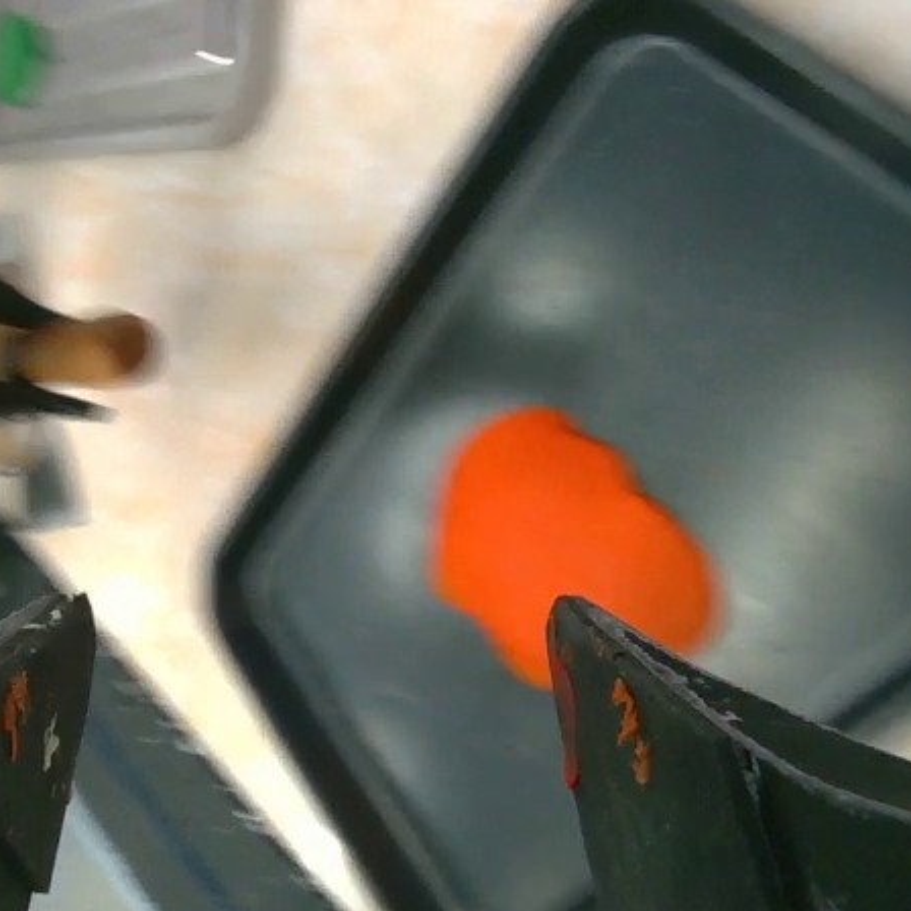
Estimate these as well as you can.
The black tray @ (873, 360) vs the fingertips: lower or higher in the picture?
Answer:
In the picture, the black tray @ (873, 360) appears higher than the fingertips.
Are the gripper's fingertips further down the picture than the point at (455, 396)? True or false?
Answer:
True.
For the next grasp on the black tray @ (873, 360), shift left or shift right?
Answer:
Hmm, right.
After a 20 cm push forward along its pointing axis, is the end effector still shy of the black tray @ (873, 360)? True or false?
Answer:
false
